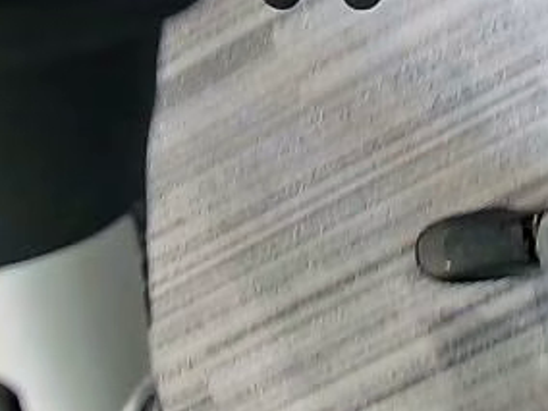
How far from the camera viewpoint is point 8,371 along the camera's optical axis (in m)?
0.075

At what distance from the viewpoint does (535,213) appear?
0.510 m

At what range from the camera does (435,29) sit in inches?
21.09

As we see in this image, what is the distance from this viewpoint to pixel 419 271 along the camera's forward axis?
1.772 ft

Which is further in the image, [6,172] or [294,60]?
[294,60]

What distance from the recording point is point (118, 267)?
79 millimetres

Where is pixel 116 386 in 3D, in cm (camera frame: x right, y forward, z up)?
(-2.1, 8.4, -2.4)

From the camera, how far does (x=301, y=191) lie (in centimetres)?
56.6

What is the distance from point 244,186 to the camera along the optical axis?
0.579 meters

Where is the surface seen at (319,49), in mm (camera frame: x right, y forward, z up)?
(45, 560, 154)

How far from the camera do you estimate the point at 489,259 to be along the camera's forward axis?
0.508 m

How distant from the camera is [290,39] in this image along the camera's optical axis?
0.566m

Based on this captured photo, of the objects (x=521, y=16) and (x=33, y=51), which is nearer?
(x=33, y=51)

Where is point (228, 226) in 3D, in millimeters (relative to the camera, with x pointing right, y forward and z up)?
(-43, 583, -20)

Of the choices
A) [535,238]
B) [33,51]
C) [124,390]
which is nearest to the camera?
[33,51]

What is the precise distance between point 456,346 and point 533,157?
0.187m

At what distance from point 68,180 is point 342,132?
50.1 cm

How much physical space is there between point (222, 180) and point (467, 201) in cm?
23.7

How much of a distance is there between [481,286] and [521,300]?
37 millimetres

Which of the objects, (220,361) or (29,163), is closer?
(29,163)

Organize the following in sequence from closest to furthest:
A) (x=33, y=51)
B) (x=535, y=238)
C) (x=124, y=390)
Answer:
(x=33, y=51), (x=124, y=390), (x=535, y=238)

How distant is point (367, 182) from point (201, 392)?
257 millimetres
